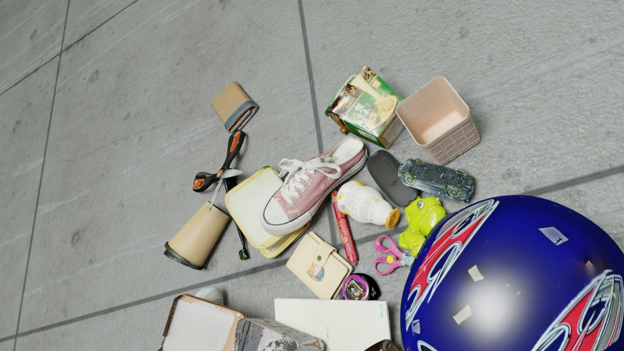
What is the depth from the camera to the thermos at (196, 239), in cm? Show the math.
Edges: (214, 205), (181, 263)
True size across the view ≈ 14.0 cm
Size in the image = √((214 - 181)² + (263 - 205)²) = 67 px
Focal length ≈ 450 px
Depth = focal length × true size / size in the image = 450 × 14.0 / 67 = 94.0 cm
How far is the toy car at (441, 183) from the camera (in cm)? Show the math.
Edges: (398, 169), (475, 189)
True size across the view ≈ 12.7 cm
Size in the image = √((475 - 398)² + (189 - 169)²) = 80 px
Depth = focal length × true size / size in the image = 450 × 12.7 / 80 = 71.4 cm
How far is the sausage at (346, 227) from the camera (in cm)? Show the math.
Edges: (333, 190), (354, 265)
True size across the view ≈ 14.0 cm
Size in the image = √((354 - 333)² + (265 - 190)²) = 78 px
Depth = focal length × true size / size in the image = 450 × 14.0 / 78 = 80.8 cm
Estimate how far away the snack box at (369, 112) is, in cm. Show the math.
Edges: (340, 87), (397, 137)
True size across the view ≈ 13.4 cm
Size in the image = √((397 - 340)² + (137 - 87)²) = 76 px
Depth = focal length × true size / size in the image = 450 × 13.4 / 76 = 79.3 cm
